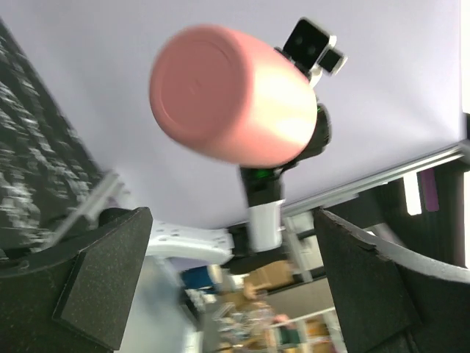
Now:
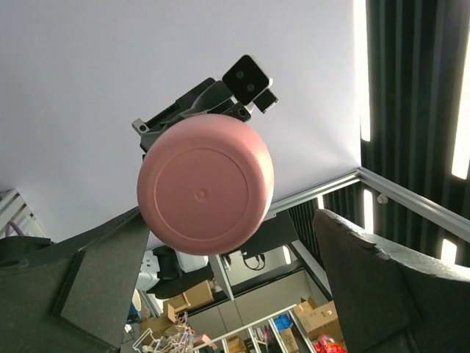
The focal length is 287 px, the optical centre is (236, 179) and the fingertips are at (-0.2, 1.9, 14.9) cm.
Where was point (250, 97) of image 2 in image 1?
[313, 60]
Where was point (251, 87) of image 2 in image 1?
[312, 49]
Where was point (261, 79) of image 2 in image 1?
[320, 39]
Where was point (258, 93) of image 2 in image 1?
[319, 54]
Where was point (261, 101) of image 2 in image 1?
[326, 61]
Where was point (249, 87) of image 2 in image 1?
[310, 51]
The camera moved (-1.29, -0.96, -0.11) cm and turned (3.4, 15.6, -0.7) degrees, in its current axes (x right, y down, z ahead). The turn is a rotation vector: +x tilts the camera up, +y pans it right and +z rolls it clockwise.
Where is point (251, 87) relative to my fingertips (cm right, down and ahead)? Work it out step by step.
In image 1: (312, 49)
Lens distortion: too large to triangulate
Depth ≈ 31.1 cm
Right of the camera = (x − centre x) × depth / focal length = (251 − 236) × 31.1 / 287 = 1.6 cm
Down from the camera = (y − centre y) × depth / focal length = (87 − 179) × 31.1 / 287 = -10.0 cm
Offset = (right, down, depth) − fingertips = (1.6, -10.0, 31.1) − (-0.2, 1.9, 14.9) = (1.8, -11.9, 16.2) cm
Between the fingers? no
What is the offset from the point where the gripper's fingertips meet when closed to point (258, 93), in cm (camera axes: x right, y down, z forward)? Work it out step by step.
In image 1: (319, 54)
Lens distortion: too large to triangulate
Depth ≈ 31.3 cm
Right of the camera = (x − centre x) × depth / focal length = (258 − 236) × 31.3 / 287 = 2.4 cm
Down from the camera = (y − centre y) × depth / focal length = (93 − 179) × 31.3 / 287 = -9.4 cm
Offset = (right, down, depth) − fingertips = (2.4, -9.4, 31.3) − (-0.2, 1.9, 14.9) = (2.6, -11.3, 16.4) cm
Between the fingers? no
